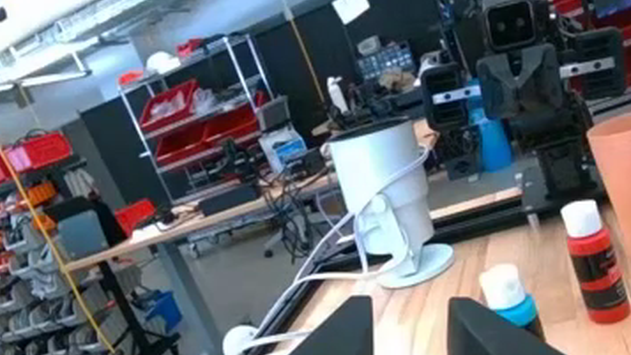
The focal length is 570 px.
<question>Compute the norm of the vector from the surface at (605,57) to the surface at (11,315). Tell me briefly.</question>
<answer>approx 328 centimetres</answer>
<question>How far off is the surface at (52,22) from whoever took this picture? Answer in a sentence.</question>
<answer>I'd say 516 centimetres.</answer>
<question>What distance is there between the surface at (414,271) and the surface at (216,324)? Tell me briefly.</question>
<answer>Close to 291 centimetres.</answer>
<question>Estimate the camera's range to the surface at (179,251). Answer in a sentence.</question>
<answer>The depth is 296 centimetres.</answer>
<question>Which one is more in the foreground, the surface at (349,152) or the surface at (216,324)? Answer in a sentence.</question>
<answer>That would be the surface at (349,152).</answer>
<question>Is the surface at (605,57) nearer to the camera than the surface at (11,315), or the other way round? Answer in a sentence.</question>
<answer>The surface at (605,57) is in front.</answer>
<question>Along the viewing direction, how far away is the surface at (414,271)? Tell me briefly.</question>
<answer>68 centimetres.</answer>
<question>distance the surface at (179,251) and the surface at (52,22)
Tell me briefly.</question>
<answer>Roughly 317 centimetres.</answer>
